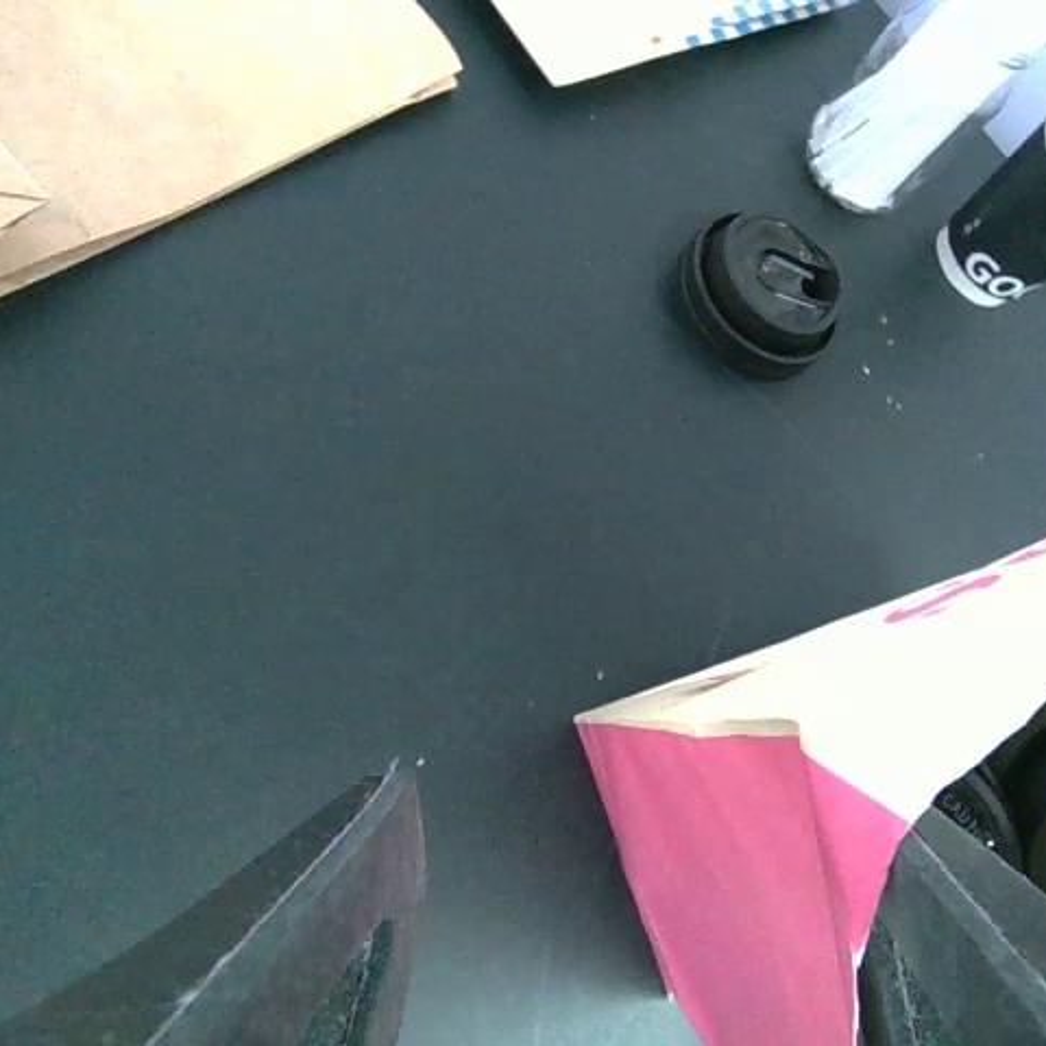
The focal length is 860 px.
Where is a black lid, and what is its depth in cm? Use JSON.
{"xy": [759, 282], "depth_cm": 41.2}
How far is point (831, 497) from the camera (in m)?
0.429
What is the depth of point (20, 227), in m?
0.296
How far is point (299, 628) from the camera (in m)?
0.303
